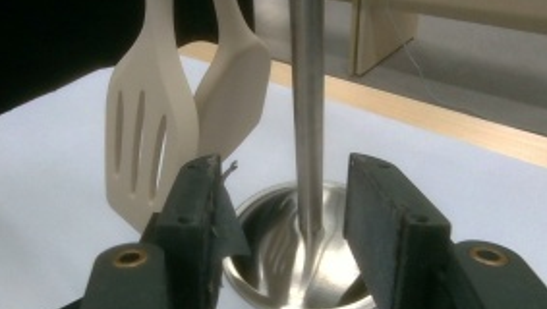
<question>What depth does the camera see the point at [155, 246] at?
a: 0.071 m
b: 0.028 m
c: 0.114 m
d: 0.045 m</question>
<answer>a</answer>
<question>Distance of the point at [343, 47] relative to the point at [296, 16]?
a: 3.148 m
b: 1.834 m
c: 1.068 m</question>
<answer>b</answer>
<question>Say how far the point at [362, 45] is from the point at [155, 246].
a: 0.517 m
b: 0.275 m
c: 0.970 m
d: 1.820 m</question>
<answer>d</answer>
